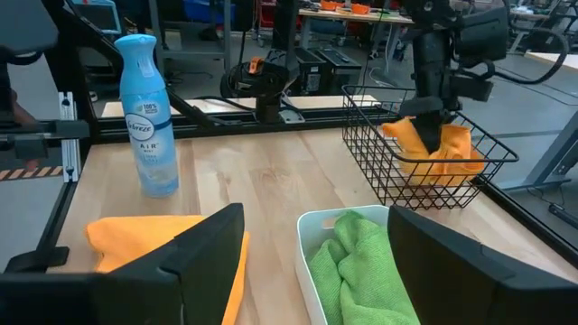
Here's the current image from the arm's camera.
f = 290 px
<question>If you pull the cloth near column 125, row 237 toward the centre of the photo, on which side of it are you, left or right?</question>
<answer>Right</answer>
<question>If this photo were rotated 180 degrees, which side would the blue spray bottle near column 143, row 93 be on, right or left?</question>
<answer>Right</answer>
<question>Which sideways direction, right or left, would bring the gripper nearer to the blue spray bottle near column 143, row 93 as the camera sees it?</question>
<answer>Left</answer>
